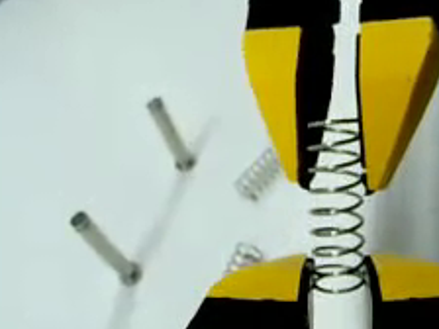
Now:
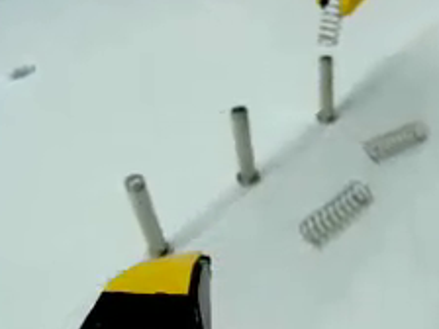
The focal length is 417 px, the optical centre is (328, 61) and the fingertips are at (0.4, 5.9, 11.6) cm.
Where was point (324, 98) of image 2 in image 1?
[173, 146]
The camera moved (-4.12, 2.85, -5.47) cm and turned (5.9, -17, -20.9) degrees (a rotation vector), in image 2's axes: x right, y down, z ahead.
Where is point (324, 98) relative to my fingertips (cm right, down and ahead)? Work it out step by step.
In image 1: (173, 146)
Lens distortion: too large to triangulate
Depth by eye: about 34.4 cm
Right of the camera = (x - centre x) * depth / focal length = (324 - 328) * 34.4 / 417 = -0.3 cm
Down from the camera = (y - centre y) * depth / focal length = (98 - 61) * 34.4 / 417 = 3.1 cm
Offset = (right, down, depth) - fingertips = (-0.3, 3.1, 34.4) - (0.4, 5.9, 11.6) = (-0.7, -2.8, 22.8) cm
If I closed now, would that point be between the fingertips? no
